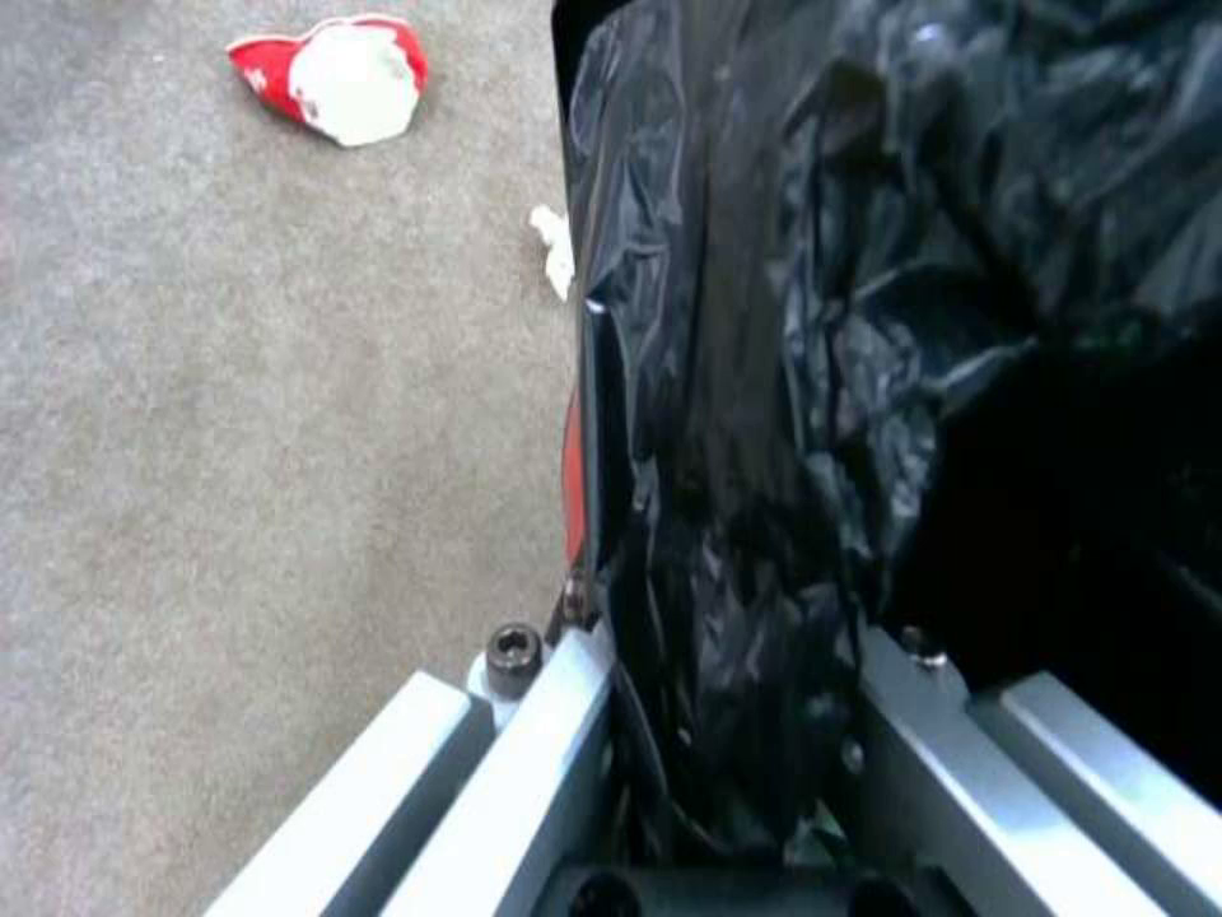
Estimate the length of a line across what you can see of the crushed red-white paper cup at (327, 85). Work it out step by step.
Real size ≈ 14.2 cm
Endpoints: (263, 100), (427, 63)
Size in the image = √((427 − 263)² + (100 − 63)²) = 168 px
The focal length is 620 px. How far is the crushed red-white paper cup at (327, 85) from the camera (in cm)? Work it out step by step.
Depth = focal length × real size / size in the image = 620 × 14.2 / 168 = 52.4 cm
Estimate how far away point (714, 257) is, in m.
0.069
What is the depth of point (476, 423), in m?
0.480
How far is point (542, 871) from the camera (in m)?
0.067
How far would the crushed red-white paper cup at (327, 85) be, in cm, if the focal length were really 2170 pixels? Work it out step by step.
Depth = focal length × real size / size in the image = 2170 × 14.2 / 168 = 183.4 cm
